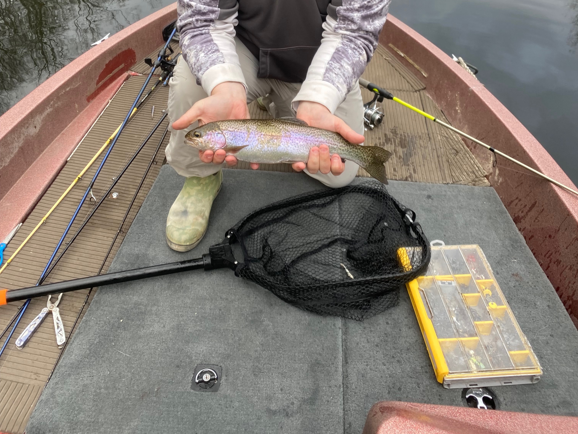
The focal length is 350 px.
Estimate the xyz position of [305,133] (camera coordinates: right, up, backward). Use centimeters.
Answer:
(10, 51, -212)

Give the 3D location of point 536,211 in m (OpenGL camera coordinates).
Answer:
(1.87, 0.04, -2.61)

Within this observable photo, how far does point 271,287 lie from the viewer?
207cm

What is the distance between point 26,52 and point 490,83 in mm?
9747

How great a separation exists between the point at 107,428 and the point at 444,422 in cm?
155

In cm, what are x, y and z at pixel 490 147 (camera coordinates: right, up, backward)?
(172, 60, -296)

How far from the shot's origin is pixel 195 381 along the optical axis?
184 centimetres

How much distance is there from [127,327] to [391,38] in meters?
5.01

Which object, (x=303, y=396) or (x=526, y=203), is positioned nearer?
(x=303, y=396)

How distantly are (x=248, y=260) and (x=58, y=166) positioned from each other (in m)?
1.97

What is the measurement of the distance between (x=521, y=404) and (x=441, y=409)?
878 millimetres

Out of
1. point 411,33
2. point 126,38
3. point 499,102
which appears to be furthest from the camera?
point 411,33

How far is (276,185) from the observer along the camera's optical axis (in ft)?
9.71

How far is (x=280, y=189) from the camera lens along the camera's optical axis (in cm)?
292

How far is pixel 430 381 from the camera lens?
6.19ft

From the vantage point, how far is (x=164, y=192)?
9.31 feet

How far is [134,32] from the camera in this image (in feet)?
13.3

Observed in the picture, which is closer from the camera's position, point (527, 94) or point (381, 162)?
point (381, 162)

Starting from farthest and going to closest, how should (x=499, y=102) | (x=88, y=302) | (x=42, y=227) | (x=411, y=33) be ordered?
(x=411, y=33)
(x=499, y=102)
(x=42, y=227)
(x=88, y=302)

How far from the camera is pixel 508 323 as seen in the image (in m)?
2.00

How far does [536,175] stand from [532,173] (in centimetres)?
3

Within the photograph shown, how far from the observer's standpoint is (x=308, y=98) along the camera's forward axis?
2.22 m

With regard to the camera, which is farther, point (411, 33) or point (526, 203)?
point (411, 33)
